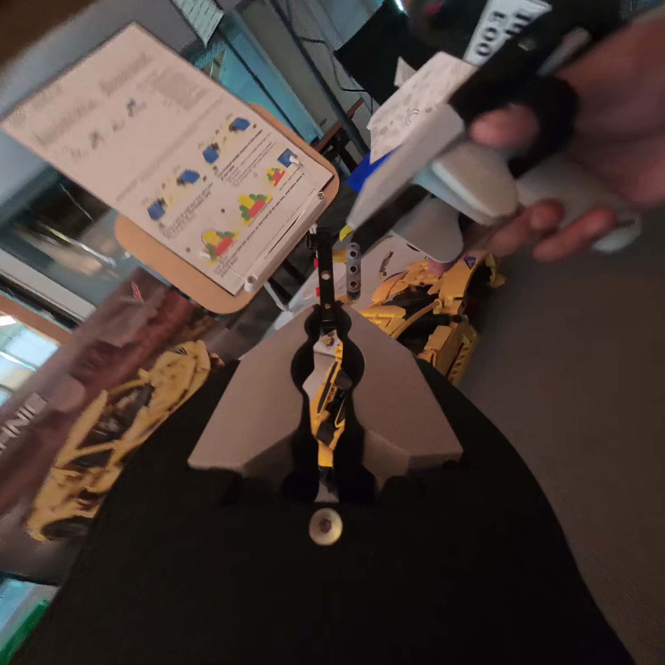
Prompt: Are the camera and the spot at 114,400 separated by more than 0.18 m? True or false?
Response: True

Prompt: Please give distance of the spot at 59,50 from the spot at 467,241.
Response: 4.509 m

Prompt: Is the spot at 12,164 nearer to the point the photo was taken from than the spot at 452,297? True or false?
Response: False

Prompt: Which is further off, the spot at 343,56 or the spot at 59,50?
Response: The spot at 59,50

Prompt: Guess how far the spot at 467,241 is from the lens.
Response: 0.192 m

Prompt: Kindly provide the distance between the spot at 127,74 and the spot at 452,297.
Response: 0.647 m

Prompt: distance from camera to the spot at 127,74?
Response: 0.470 m

